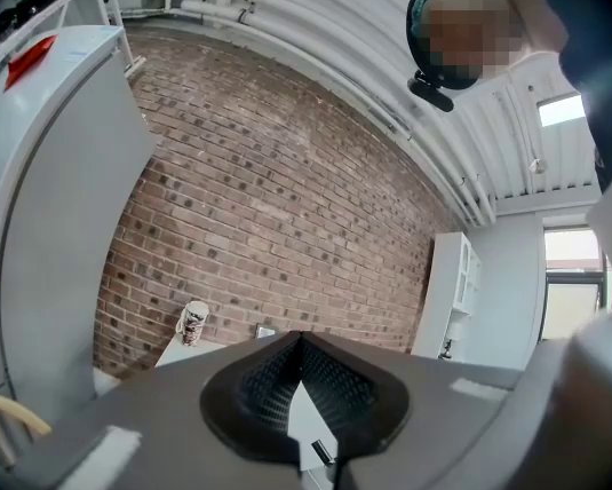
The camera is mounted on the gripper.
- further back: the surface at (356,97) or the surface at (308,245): The surface at (356,97)
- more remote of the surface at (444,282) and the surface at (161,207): The surface at (444,282)
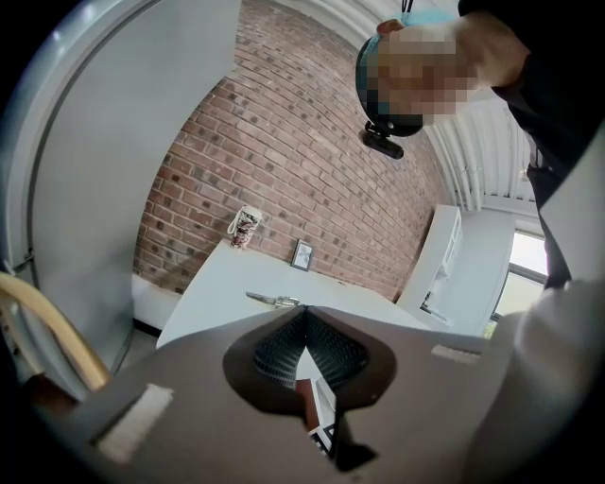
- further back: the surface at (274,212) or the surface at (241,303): The surface at (274,212)
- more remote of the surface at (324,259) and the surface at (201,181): The surface at (324,259)
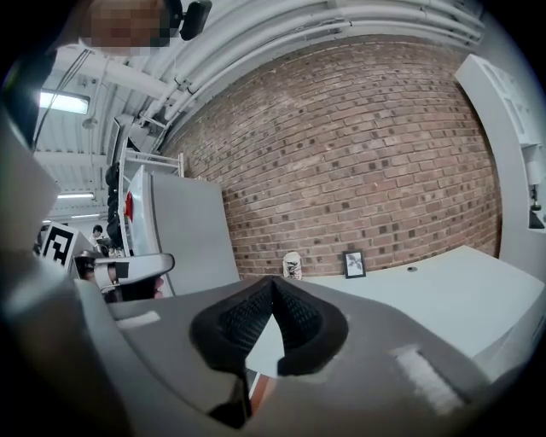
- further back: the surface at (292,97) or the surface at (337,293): The surface at (292,97)
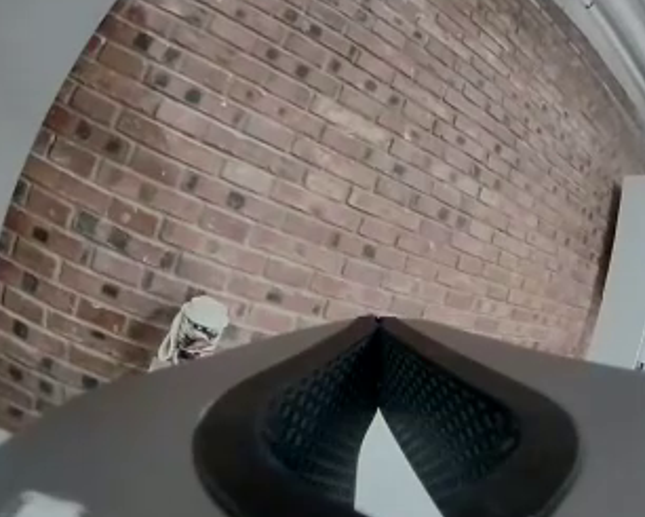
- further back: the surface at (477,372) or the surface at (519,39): The surface at (519,39)
